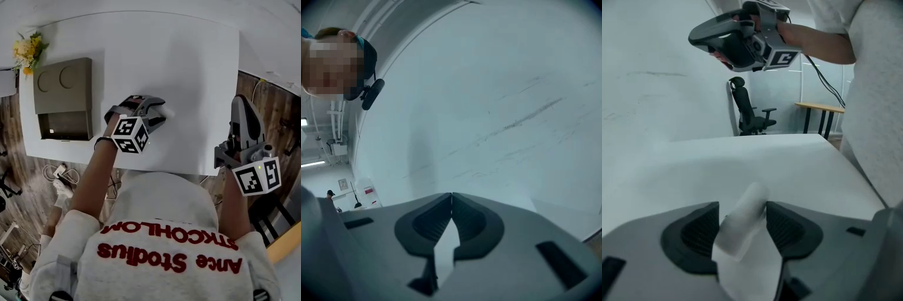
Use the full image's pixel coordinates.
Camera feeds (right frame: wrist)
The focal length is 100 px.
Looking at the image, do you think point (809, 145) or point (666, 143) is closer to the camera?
point (809, 145)

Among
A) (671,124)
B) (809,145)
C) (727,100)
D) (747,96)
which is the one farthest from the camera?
(747,96)

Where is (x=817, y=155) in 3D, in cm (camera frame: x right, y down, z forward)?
(17.2, 1.2, 23.8)

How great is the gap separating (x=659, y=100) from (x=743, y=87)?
4.767 ft

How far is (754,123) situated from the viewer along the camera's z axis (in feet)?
5.724

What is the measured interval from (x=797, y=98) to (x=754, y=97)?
101.6cm

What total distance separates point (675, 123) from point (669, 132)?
2.57 inches

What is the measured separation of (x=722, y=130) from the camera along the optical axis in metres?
1.098

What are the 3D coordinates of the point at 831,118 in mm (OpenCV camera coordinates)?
(1036, -423, 1097)

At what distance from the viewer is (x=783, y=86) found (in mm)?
2046

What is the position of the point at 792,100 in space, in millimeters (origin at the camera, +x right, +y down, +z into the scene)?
(970, -1193, 2193)

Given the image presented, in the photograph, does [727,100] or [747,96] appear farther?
[747,96]

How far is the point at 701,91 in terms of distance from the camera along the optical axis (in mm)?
609

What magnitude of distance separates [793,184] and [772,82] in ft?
8.235

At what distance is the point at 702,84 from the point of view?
61.8 cm

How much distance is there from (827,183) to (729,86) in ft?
5.578

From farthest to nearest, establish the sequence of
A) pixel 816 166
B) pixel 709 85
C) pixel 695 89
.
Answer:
pixel 709 85 > pixel 695 89 > pixel 816 166

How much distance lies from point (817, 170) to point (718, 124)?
0.977m

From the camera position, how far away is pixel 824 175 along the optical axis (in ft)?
0.610

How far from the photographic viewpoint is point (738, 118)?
6.709 feet

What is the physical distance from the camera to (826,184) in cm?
16.6

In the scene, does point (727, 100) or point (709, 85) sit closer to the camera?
point (709, 85)

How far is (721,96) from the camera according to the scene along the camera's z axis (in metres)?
1.047
